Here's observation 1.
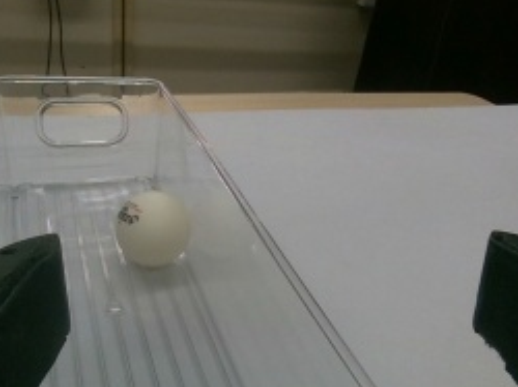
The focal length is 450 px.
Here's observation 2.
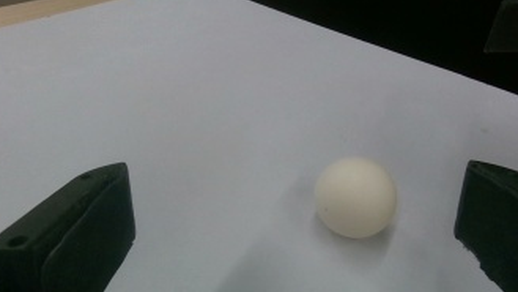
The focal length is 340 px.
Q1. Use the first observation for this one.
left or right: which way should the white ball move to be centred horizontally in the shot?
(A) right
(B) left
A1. (A) right

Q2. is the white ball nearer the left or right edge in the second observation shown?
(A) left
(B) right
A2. (B) right

